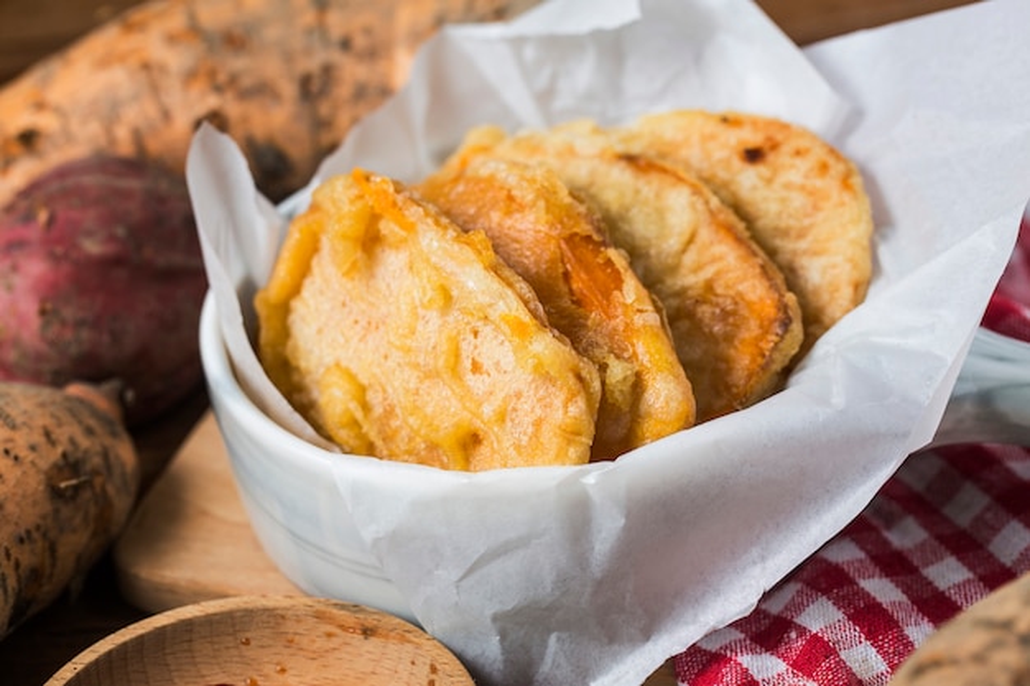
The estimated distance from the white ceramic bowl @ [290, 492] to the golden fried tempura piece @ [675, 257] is 3.5 in.
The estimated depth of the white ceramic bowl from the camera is 14.5 in.
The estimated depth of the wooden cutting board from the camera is 16.5 in.
